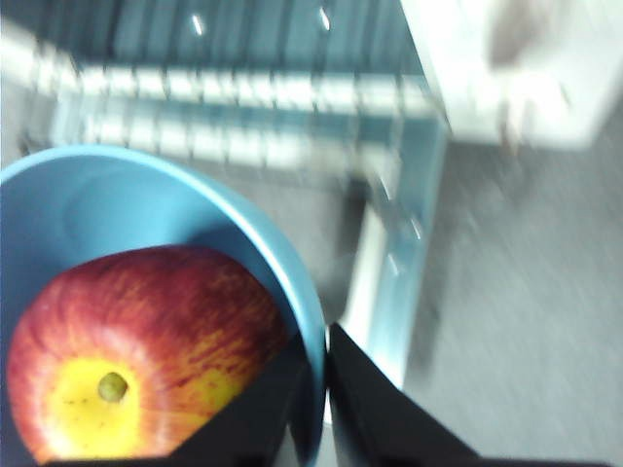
[INFO] pixel (126,165) z-depth: 0.12 m
[INFO] pixel (224,439) z-depth: 0.07 m
[INFO] pixel (541,269) z-depth: 0.24 m
[INFO] pixel (466,19) z-depth: 0.14 m
